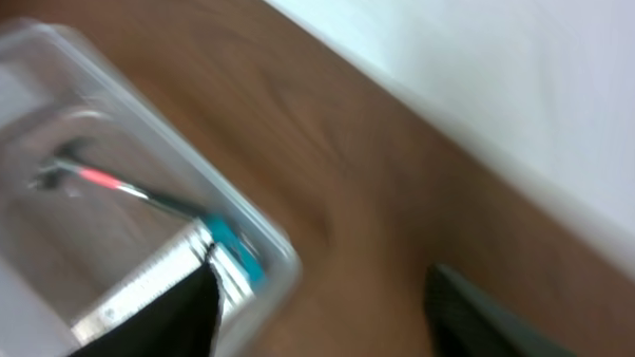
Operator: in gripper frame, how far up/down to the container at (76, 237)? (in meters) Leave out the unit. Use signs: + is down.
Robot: 0.128
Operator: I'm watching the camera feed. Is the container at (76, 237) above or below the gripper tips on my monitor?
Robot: above
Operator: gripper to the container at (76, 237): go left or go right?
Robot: left
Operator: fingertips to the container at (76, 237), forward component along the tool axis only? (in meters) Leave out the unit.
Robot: 0.196
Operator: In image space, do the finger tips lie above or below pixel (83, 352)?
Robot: above
